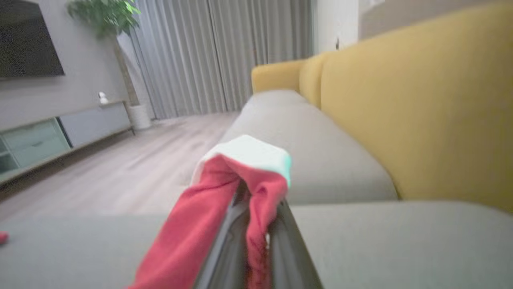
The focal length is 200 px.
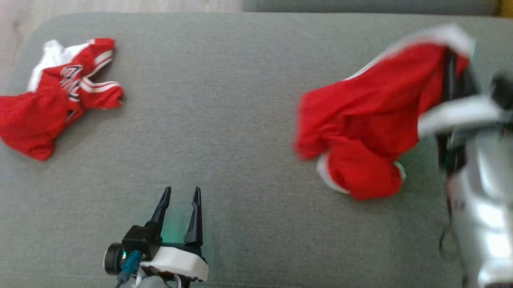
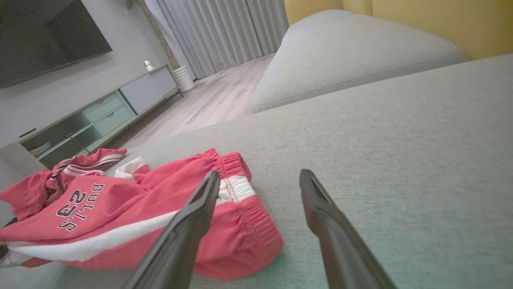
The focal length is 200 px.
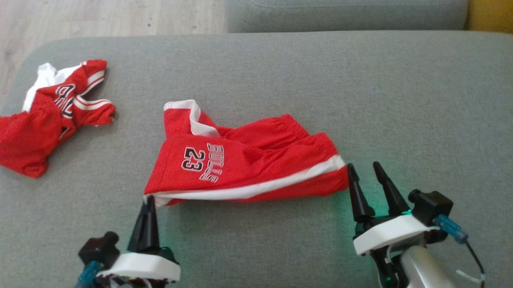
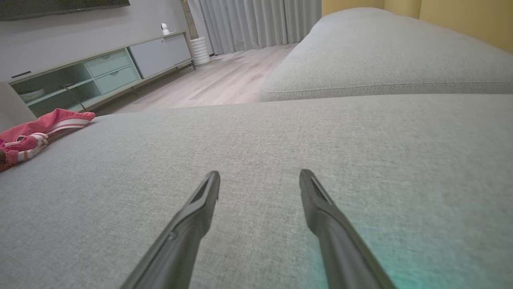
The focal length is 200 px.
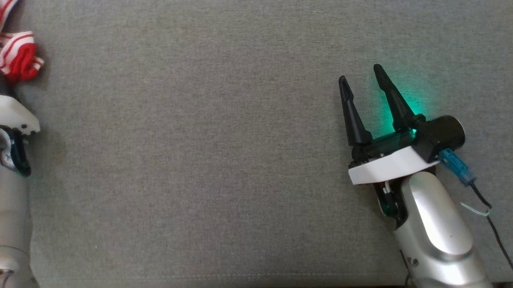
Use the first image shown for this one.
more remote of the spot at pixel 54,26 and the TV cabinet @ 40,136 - The spot at pixel 54,26.
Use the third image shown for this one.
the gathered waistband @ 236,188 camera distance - 0.15m.
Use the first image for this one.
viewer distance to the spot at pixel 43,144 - 1.63m.
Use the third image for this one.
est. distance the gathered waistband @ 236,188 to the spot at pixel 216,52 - 3.94m.
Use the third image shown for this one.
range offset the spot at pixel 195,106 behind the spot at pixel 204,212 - 2.14m.
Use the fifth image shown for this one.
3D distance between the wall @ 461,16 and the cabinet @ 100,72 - 2.35m.
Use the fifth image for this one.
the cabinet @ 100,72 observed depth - 1.70m.
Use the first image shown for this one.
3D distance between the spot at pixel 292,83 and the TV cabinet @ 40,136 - 2.59m.
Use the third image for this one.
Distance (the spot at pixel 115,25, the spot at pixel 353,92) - 3.29m.
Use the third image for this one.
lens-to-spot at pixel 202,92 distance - 2.77m.
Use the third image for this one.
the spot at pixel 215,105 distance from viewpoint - 1.97m.
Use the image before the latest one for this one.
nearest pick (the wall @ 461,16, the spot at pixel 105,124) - The spot at pixel 105,124.
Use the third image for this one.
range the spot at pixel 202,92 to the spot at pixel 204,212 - 2.96m.
